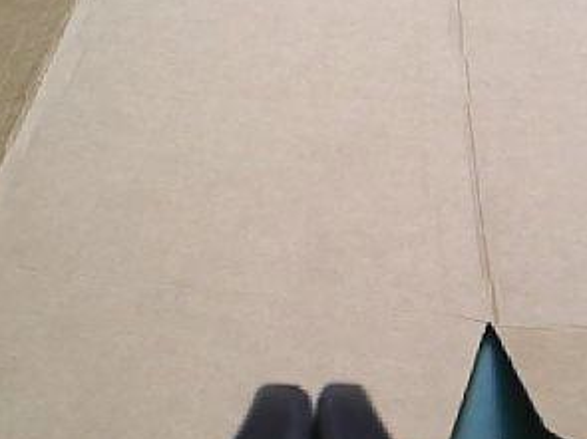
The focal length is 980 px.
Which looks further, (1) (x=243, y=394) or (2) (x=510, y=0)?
(2) (x=510, y=0)

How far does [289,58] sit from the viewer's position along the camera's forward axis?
0.466 m

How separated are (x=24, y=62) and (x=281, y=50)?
12.0 cm

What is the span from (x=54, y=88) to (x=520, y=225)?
0.717 ft

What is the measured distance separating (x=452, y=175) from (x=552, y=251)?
2.20 inches

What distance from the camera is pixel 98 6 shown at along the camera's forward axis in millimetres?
501

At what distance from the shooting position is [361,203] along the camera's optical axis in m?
0.387

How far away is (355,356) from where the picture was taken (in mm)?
328

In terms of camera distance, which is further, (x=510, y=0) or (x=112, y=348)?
(x=510, y=0)

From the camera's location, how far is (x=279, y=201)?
38.9 centimetres

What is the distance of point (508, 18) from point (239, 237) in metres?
0.201

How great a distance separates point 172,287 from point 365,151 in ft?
0.354

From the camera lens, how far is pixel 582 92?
43.9 centimetres

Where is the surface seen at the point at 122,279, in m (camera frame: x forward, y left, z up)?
(0.358, 0.062, -0.022)

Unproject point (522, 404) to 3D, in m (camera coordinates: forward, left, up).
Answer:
(0.318, -0.074, -0.059)

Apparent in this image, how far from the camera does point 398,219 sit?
379 mm

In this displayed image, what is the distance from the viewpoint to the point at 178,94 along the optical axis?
1.466ft

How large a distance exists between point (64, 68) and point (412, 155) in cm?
17.1

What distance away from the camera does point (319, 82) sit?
1.478 feet

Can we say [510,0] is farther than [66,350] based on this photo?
Yes

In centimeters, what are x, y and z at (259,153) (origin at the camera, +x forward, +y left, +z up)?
(41.2, 1.4, 2.8)
